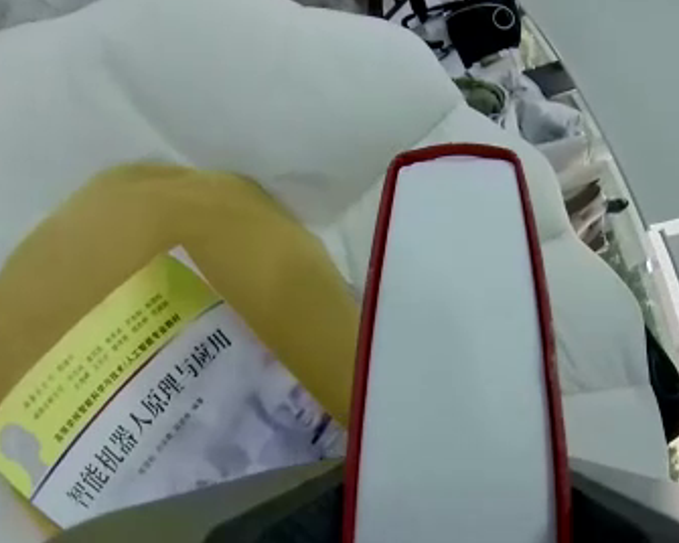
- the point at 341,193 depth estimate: 14 inches
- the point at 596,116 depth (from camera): 29 inches
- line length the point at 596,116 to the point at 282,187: 41 inches
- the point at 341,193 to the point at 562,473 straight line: 14 inches
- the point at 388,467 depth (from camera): 3 inches
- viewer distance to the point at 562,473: 2 inches
